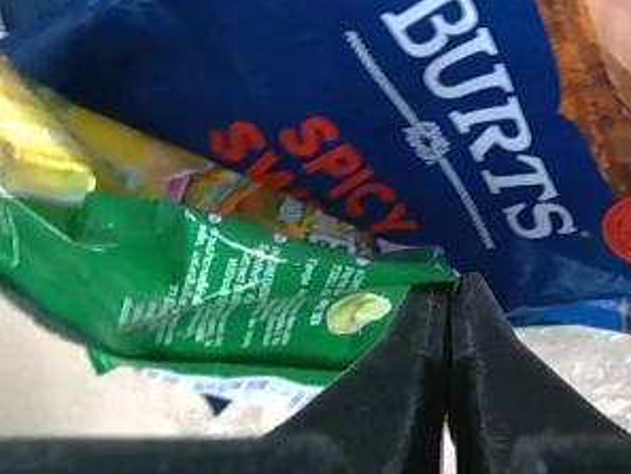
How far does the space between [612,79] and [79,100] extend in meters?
0.12

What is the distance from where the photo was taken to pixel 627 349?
0.28 meters

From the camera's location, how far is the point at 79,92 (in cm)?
20.0

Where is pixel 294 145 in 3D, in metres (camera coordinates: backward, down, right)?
(-0.201, -0.022, -0.005)

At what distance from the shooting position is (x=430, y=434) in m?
0.08

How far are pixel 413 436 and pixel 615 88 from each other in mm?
123

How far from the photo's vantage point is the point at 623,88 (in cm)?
17.3

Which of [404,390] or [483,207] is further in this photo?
[483,207]

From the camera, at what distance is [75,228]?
16.0 cm

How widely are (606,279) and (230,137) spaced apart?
100 mm

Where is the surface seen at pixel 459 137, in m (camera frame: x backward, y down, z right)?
(-0.193, -0.024, 0.034)

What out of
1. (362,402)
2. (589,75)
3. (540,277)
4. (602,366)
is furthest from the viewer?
(602,366)

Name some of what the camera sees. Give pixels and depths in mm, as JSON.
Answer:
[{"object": "crumpled green packet", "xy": [166, 275], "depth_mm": 161}]

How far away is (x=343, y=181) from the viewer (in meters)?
0.21

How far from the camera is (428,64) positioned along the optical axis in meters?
0.18

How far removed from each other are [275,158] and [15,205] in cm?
6.3

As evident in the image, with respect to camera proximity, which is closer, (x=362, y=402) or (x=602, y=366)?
(x=362, y=402)

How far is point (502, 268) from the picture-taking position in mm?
218
